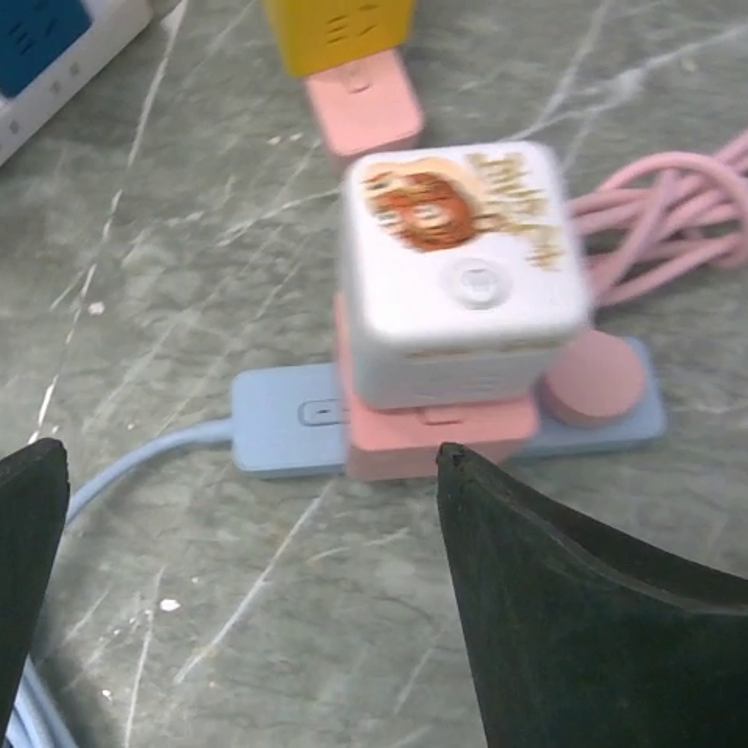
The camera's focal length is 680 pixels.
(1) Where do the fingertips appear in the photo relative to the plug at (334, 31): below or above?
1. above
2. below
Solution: 2. below
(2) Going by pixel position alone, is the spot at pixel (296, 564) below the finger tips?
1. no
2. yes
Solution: 2. yes
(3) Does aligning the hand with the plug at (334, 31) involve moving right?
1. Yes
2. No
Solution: 1. Yes
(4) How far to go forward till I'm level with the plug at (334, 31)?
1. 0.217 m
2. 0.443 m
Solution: 1. 0.217 m
